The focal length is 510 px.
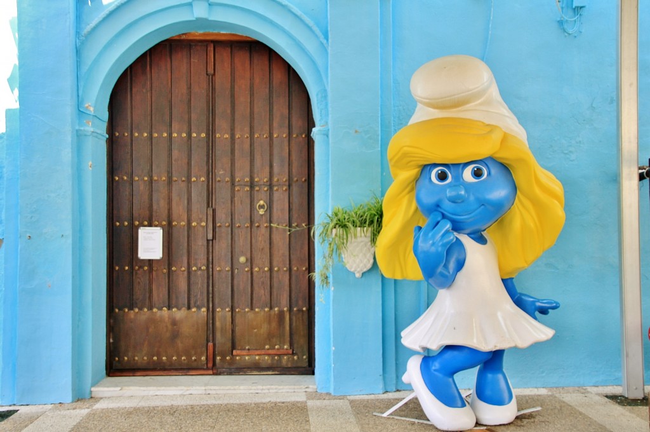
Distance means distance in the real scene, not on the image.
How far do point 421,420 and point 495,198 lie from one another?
1365mm

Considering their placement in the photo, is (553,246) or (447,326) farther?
(553,246)

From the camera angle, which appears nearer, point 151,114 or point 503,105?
point 503,105

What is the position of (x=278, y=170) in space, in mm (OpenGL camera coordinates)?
(-359, 349, -3926)

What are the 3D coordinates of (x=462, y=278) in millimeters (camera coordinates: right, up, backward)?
(750, -341, -2783)

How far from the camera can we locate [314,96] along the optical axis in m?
3.67

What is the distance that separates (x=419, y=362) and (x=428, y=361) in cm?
6

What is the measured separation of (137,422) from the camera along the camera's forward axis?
3084 millimetres

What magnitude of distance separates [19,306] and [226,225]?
148 cm

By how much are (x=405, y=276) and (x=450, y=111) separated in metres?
1.01

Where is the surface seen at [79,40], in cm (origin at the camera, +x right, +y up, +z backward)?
(-171, 121, -354)

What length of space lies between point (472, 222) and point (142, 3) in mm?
2693

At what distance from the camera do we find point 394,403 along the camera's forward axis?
11.0 ft

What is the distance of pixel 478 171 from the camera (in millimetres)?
2711

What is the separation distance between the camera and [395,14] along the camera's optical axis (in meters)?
3.63

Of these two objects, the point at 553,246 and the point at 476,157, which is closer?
the point at 476,157

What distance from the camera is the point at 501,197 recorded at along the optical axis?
2.71 metres

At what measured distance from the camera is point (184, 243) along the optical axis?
154 inches

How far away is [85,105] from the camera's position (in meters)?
3.55

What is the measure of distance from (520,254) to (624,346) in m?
1.17

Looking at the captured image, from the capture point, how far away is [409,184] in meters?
2.94
